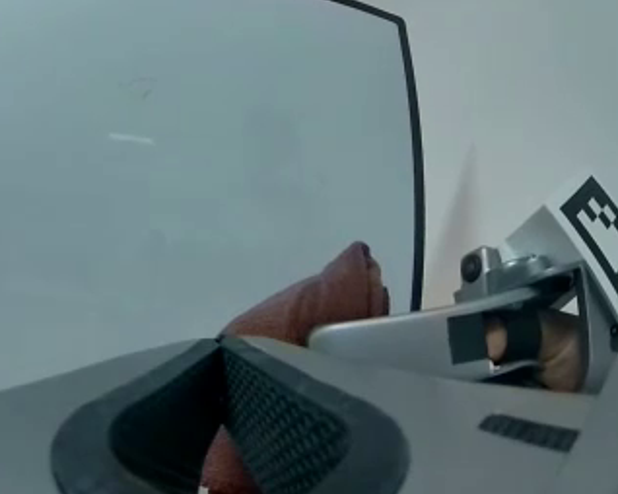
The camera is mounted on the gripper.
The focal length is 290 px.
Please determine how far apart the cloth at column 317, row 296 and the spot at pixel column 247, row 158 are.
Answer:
0.282 m
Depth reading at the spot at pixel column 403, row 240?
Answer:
0.486 m
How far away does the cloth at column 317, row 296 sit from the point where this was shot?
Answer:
0.149 m
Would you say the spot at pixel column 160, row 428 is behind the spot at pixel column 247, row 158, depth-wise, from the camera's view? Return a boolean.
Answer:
false
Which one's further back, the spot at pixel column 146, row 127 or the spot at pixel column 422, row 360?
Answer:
the spot at pixel column 146, row 127
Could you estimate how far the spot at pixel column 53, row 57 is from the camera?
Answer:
0.249 m
